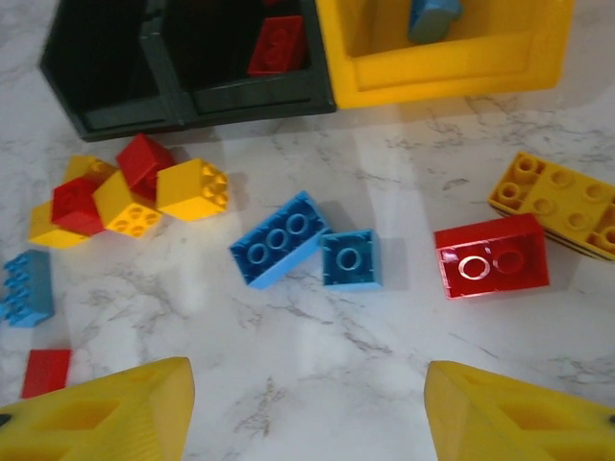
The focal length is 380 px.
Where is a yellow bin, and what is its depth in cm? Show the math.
Pixel: (452, 72)
Opposite edges: (327, 54), (564, 54)
Span in pixels = 564 - 327 = 237 px
Actual span ≈ 12.1 cm
Depth = focal length * actual span / span in pixels = 380 * 12.1 / 237 = 19.4 cm
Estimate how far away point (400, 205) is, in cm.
23.6
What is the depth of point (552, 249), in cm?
19.6
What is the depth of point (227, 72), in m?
0.315
